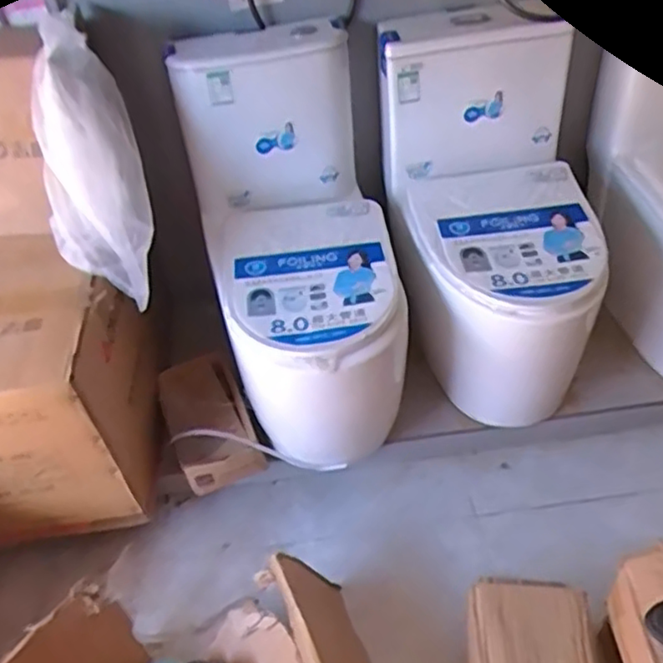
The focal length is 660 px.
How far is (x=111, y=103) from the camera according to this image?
4.491ft

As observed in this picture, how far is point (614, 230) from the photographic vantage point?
170.2 cm

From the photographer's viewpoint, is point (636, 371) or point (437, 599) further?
point (636, 371)

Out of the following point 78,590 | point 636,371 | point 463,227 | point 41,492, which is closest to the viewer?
point 78,590

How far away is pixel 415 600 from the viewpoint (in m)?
1.449

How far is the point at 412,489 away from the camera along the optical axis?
1543 millimetres

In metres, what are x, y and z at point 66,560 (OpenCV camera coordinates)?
(-0.568, 0.491, 1.421)

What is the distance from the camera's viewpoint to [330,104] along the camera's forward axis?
148.8 centimetres

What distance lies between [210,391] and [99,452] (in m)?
0.401

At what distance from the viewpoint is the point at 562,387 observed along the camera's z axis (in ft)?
4.831

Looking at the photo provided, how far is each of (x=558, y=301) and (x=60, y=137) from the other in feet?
3.521

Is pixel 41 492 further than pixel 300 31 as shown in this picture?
No

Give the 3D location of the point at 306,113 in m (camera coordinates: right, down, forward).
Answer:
(-0.055, -0.485, 1.482)

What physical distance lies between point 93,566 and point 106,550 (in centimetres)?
4.2

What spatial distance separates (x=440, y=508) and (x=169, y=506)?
0.635 meters

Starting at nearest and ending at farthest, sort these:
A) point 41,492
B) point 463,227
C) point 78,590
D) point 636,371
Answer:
1. point 78,590
2. point 41,492
3. point 463,227
4. point 636,371

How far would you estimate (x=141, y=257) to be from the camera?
1.314 m

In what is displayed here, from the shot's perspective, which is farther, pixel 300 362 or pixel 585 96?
pixel 585 96

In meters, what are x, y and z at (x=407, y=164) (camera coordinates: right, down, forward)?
(0.178, -0.392, 1.562)

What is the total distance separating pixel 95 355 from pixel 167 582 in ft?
1.797

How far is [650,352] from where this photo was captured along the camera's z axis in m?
1.631

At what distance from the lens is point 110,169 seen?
1389 mm

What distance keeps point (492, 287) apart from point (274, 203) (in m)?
0.577
